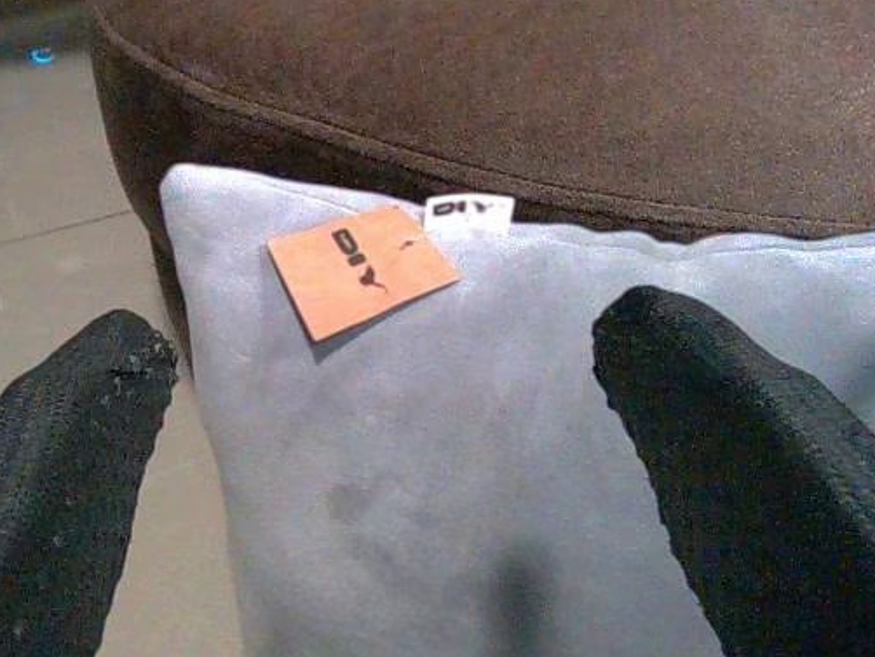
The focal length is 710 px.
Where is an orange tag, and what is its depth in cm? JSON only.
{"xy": [351, 269], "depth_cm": 23.8}
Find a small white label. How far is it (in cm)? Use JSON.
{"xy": [452, 213], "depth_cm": 24.9}
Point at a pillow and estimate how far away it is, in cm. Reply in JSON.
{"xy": [447, 539], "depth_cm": 21.2}
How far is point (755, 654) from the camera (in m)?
0.070
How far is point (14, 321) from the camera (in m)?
0.770
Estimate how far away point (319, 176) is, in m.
0.311
